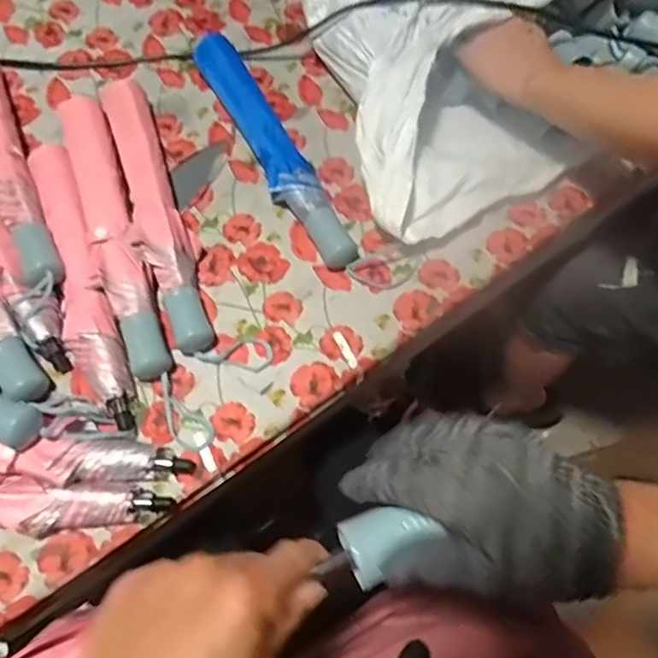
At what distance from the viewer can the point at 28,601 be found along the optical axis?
0.487 m

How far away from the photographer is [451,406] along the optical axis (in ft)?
4.145

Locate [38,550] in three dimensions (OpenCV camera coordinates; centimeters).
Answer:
(-25.9, 19.8, 51.0)

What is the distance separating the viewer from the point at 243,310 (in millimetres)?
603

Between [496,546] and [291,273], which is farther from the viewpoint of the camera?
[291,273]

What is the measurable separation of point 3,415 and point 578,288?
661 millimetres

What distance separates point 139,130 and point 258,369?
30.9 centimetres

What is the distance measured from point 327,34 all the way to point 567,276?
426 mm

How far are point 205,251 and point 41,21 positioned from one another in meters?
0.436

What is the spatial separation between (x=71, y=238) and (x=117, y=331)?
0.397ft

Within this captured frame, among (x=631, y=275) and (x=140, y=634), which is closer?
(x=140, y=634)

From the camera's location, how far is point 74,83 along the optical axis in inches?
28.91

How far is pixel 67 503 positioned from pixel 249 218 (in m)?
0.346

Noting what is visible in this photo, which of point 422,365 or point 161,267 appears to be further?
point 422,365

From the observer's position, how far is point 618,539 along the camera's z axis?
11.59 inches

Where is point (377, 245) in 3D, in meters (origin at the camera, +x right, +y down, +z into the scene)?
(0.054, -0.093, 0.636)

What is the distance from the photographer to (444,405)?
1.267 m

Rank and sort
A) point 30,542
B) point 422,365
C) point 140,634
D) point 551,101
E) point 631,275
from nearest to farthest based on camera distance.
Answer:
point 140,634 → point 30,542 → point 551,101 → point 631,275 → point 422,365

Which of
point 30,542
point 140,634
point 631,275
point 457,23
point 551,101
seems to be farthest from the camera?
point 631,275

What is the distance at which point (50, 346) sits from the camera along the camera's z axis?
57.0cm

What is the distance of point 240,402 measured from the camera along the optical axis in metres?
0.563

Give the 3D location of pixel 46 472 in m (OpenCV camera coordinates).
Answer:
(-0.245, 0.125, 0.496)

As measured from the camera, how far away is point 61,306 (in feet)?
1.926
